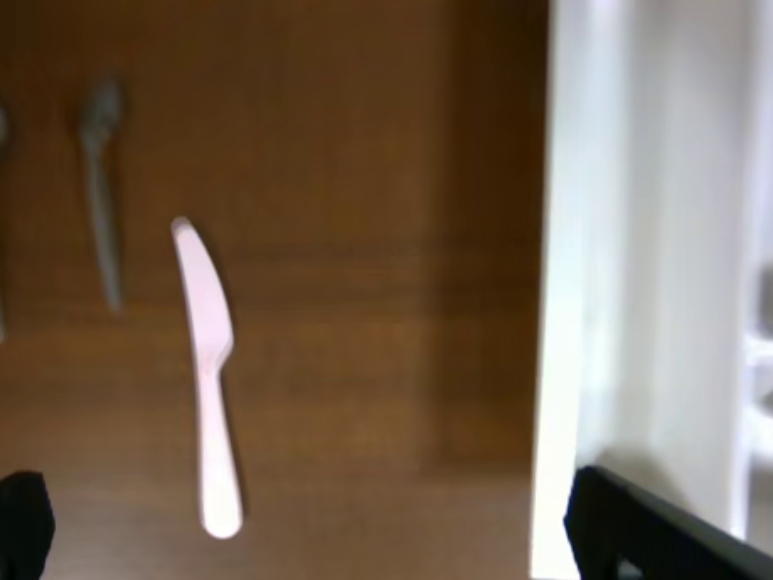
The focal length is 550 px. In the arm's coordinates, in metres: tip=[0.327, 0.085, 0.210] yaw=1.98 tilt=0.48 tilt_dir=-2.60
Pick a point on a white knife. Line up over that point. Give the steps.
White knife: pixel (204, 297)
Spot straight below the gripper: (336, 374)
Error right in the image ≈ -0.074 m
Error up in the image ≈ 0.042 m
Image right, in the arm's axes = (cos(yaw), sin(yaw)) = (cos(1.98), sin(1.98)) = (-0.398, 0.917)
Image up, in the arm's axes = (-sin(yaw), cos(yaw)) = (-0.917, -0.398)
Move = error right × image right + error up × image up = -0.074 × (-0.398, 0.917) + 0.042 × (-0.917, -0.398) = (-0.009, -0.085) m
Target = tip + move = (0.327, 0.085) + (-0.009, -0.085) = (0.318, 0.000) m
Length of the move = √((-0.009)² + (-0.085)²) = 0.085 m
Already lined up (within 0.02 m)? 0.085 ≥ 0.02, so no
